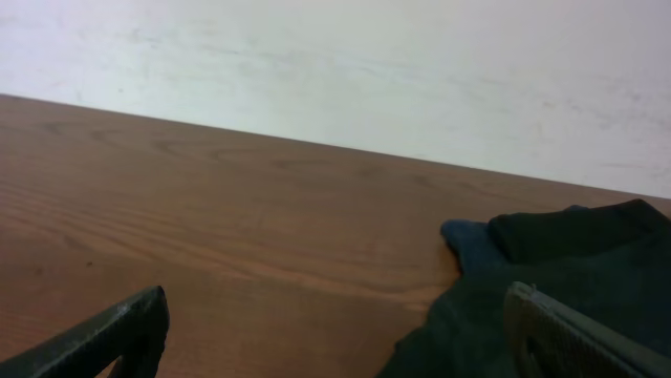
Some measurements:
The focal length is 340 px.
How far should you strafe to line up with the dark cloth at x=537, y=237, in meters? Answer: 0.212 to the right
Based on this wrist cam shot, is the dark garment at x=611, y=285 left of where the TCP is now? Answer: No
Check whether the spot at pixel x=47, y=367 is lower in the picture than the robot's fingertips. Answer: Yes
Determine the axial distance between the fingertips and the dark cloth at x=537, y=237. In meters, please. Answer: 0.228
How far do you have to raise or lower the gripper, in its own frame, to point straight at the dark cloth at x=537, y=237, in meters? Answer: 0.122 down
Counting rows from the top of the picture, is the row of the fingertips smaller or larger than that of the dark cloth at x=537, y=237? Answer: Larger
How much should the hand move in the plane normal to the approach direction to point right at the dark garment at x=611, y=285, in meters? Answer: 0.244 to the right; 0.129 down
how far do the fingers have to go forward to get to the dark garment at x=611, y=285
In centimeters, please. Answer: 16.3
